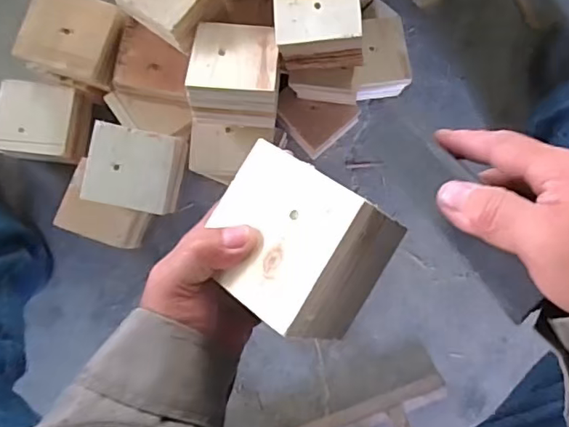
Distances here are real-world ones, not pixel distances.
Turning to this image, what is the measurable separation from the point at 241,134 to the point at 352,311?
1.097 ft

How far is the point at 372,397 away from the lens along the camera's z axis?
0.75 metres

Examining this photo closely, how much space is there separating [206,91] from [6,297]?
0.30m

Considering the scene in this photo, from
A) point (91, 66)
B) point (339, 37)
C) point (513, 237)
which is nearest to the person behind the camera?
point (513, 237)

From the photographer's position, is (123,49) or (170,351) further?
(123,49)

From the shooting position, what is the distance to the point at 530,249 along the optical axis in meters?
0.25

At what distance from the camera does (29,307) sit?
78.8 centimetres

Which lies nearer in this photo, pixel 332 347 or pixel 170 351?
pixel 170 351

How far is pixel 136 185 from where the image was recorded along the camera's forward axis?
0.65 meters

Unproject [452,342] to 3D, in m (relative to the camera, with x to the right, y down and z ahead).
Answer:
(0.241, 0.182, 0.763)

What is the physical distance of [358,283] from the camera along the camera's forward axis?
36.0cm

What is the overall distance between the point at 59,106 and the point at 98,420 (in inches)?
20.76

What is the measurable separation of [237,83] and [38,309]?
439mm

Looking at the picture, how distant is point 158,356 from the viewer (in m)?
0.34

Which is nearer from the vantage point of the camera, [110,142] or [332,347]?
[110,142]

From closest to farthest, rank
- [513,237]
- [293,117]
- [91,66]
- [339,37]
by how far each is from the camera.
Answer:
[513,237] → [339,37] → [91,66] → [293,117]

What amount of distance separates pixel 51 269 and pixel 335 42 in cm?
51.0

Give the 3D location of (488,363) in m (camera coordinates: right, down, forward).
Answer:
(0.285, 0.206, 0.742)

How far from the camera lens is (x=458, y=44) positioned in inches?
30.51

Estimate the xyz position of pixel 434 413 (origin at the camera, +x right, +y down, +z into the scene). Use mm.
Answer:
(212, 276, 763)

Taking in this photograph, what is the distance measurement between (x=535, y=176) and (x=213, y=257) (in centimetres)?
19.2

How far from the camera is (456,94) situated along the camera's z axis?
770mm

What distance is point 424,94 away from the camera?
0.78m
